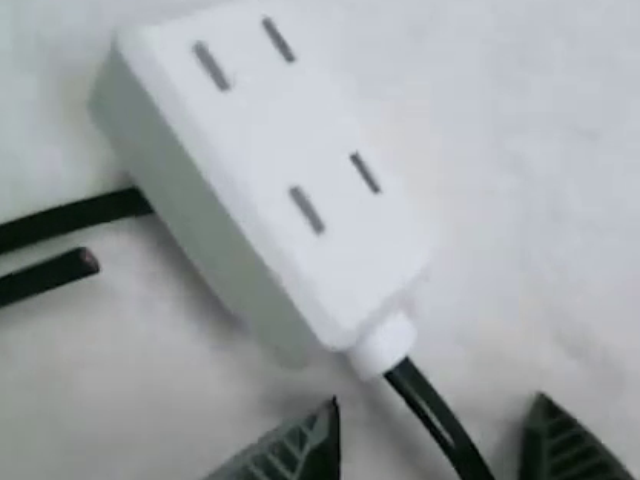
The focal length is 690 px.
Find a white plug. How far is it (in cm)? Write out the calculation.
Location: (221, 112)
Opposite edges: (169, 21), (393, 364)
Span in the image = √((393 − 169)² + (364 − 21)²) = 410 px
Real span ≈ 5.9 cm
Depth = focal length × real span / span in the image = 690 × 5.9 / 410 = 9.9 cm
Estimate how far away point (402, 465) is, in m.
0.126
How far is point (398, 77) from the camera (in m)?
0.117
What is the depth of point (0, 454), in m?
0.122
